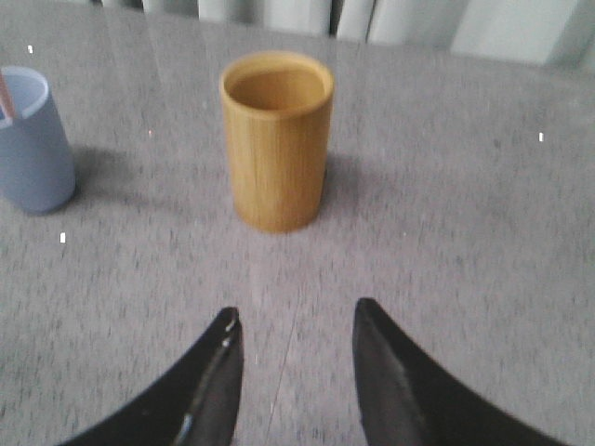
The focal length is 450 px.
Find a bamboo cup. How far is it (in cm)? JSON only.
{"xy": [276, 139], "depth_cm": 29.8}
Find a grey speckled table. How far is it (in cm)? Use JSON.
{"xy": [465, 232], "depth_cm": 39.8}
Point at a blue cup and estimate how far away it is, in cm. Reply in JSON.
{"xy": [33, 139], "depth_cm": 33.6}
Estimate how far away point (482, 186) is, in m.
0.438
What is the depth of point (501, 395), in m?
0.304
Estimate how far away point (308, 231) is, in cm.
39.4
